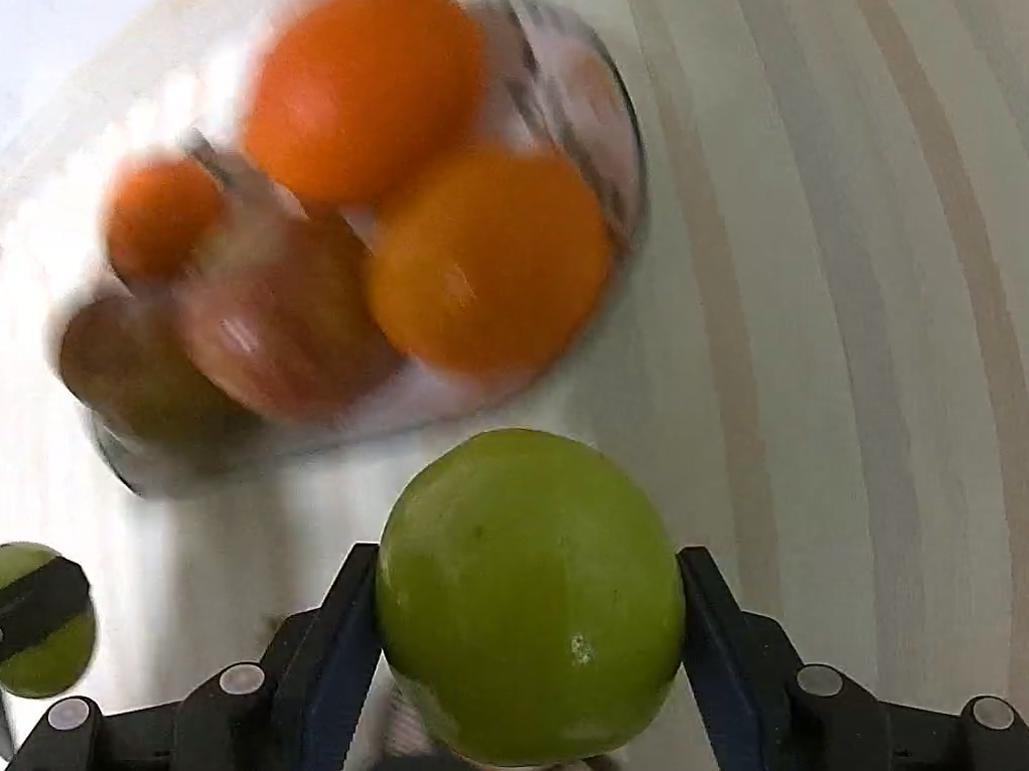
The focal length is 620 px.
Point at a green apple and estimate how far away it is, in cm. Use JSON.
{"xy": [529, 595], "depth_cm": 8.1}
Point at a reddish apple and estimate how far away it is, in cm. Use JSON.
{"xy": [282, 318], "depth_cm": 15.1}
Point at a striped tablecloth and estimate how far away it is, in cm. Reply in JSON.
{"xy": [935, 279], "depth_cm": 15.4}
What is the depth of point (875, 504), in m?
0.15
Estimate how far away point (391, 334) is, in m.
0.15
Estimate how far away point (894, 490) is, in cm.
15.3
